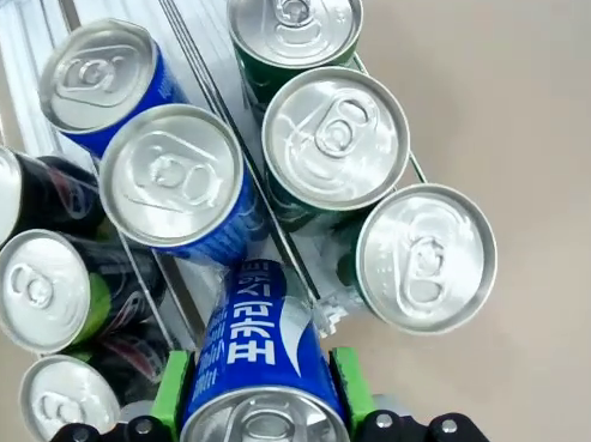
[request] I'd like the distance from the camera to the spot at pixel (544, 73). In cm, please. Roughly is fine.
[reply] about 30 cm
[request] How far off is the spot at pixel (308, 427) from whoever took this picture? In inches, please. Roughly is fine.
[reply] about 4 in
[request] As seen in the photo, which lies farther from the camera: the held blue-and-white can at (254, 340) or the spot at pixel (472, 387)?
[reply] the spot at pixel (472, 387)
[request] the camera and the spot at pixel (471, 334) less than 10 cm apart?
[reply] no
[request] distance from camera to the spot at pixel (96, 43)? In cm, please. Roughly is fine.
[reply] about 15 cm
